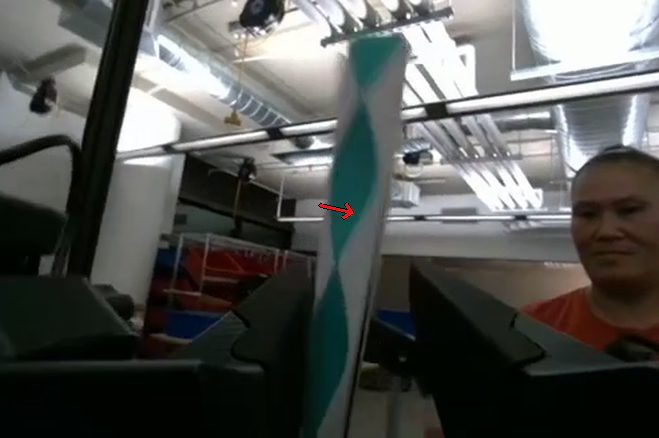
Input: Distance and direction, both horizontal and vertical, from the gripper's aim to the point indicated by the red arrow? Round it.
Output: left by 0 in, then up by 1 in
